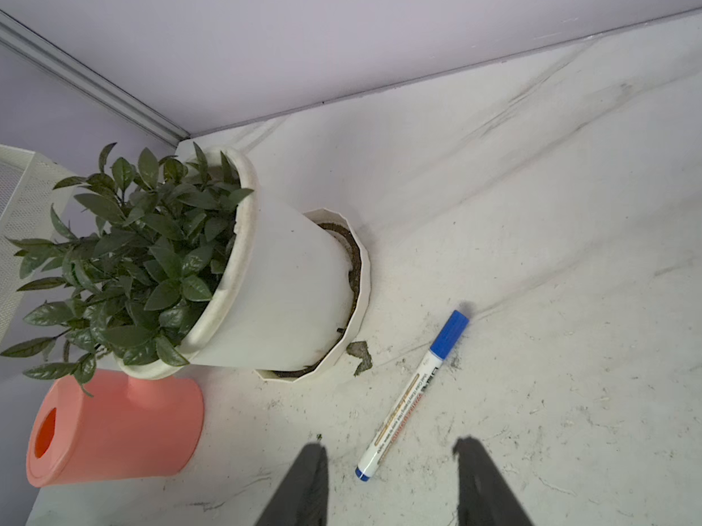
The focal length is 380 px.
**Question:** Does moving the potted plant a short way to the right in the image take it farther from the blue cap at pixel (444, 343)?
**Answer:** no

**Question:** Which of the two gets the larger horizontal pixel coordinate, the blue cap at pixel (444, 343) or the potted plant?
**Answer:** the blue cap

